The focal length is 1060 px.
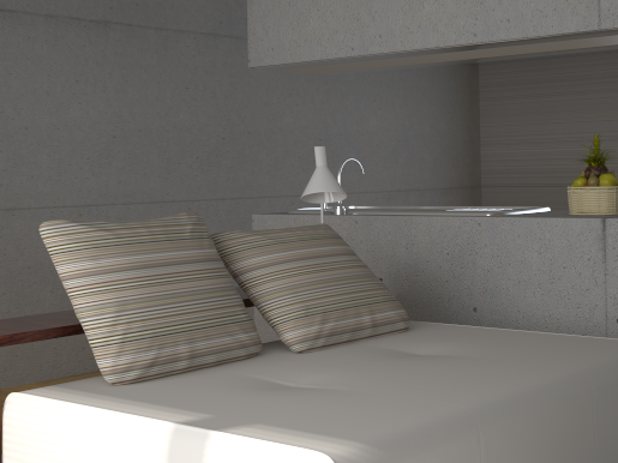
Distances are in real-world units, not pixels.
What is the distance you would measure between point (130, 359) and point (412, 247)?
2493mm

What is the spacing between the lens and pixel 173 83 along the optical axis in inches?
299

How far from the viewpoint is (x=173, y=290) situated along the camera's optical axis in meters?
4.19

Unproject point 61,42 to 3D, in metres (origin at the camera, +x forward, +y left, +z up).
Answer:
(6.90, 1.58, 1.22)

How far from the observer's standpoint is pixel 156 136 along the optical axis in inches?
295

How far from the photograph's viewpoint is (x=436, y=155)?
9.97m

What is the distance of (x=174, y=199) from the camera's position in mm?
7626

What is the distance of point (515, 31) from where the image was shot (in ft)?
18.1

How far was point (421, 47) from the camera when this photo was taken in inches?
234

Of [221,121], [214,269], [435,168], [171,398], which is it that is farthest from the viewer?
[435,168]

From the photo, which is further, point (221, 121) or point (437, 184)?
point (437, 184)

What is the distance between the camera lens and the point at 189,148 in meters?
7.71

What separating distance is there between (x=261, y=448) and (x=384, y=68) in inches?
173

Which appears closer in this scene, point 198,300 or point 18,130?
point 198,300

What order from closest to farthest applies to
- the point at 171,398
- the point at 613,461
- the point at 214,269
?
the point at 171,398 → the point at 613,461 → the point at 214,269

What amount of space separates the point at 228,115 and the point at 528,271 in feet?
10.4

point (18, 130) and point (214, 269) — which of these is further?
point (18, 130)

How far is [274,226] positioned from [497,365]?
116 inches

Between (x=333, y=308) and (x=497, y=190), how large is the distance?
608cm

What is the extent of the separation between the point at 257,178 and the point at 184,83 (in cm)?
100

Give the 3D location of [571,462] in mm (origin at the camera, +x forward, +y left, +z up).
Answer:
(3806, -945, -830)

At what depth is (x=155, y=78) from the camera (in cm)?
746

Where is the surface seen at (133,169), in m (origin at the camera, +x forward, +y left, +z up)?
(7.35, 1.19, 0.43)
